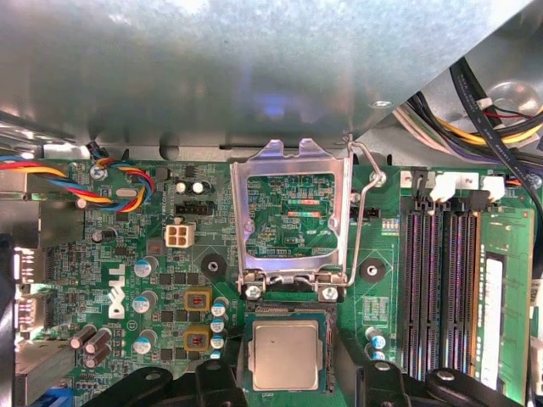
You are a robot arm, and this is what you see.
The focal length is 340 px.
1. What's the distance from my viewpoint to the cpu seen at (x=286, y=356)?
Depth: 0.150 metres.
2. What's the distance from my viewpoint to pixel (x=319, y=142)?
Depth: 0.153 metres.
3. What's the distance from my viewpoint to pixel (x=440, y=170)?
Depth: 0.160 metres.
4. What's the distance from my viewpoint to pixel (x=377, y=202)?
Depth: 0.158 metres.
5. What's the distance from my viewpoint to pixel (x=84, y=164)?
Depth: 0.160 metres.
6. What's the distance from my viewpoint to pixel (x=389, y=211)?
Depth: 0.159 metres.
